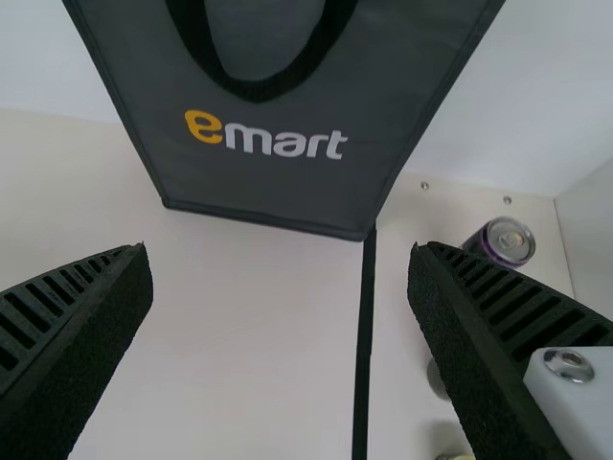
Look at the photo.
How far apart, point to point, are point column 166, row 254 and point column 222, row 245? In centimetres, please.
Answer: roughly 7.5 cm
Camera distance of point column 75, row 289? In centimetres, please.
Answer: roughly 8.8 cm
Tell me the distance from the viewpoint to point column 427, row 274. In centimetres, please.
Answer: roughly 10.0 cm
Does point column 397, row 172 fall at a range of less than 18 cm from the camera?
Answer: no
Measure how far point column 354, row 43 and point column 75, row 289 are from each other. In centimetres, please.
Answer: roughly 24.0 cm
